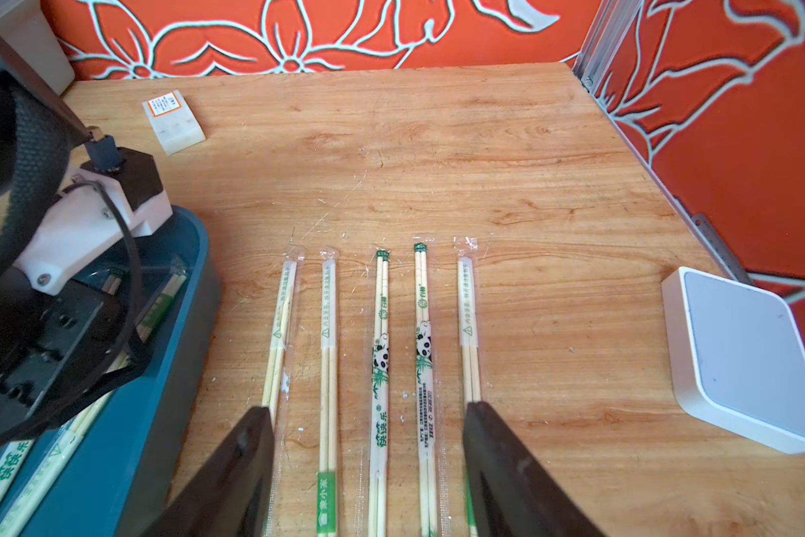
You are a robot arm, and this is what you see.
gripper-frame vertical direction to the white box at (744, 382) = down
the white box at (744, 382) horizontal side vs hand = right
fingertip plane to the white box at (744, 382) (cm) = 9
